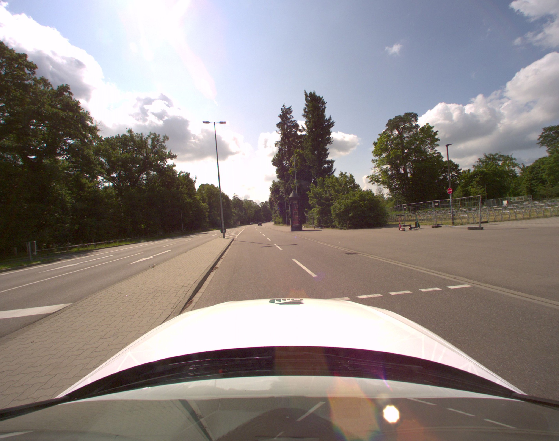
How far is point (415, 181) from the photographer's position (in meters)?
40.6

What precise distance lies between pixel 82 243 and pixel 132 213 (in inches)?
478

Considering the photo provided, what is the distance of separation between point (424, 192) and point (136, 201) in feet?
177

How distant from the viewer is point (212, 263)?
782 centimetres

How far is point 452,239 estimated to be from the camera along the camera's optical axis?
10.0 m

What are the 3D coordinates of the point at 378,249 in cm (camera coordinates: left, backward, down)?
(-440, -971, 137)

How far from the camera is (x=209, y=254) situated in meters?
10.3

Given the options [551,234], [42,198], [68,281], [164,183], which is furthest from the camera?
[164,183]

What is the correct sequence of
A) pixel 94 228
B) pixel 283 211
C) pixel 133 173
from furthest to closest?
pixel 283 211
pixel 133 173
pixel 94 228

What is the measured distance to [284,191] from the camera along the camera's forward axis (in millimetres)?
56121

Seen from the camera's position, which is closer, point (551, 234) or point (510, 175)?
point (551, 234)

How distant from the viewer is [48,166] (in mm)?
27971

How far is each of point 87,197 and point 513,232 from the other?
44.0 meters

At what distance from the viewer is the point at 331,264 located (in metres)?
7.30

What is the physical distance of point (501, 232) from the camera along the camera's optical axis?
10.4m

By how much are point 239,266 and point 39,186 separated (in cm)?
3155

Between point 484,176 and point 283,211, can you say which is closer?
point 283,211

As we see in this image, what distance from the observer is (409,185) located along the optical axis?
4129cm

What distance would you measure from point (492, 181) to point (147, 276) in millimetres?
99676

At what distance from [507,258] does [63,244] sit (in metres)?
41.2

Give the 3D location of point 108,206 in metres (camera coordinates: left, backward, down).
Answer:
(25.77, -30.84, -1.87)

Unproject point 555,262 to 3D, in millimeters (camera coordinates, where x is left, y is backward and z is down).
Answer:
(-6839, -5264, 1085)

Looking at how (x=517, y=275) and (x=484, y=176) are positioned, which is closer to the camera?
(x=517, y=275)
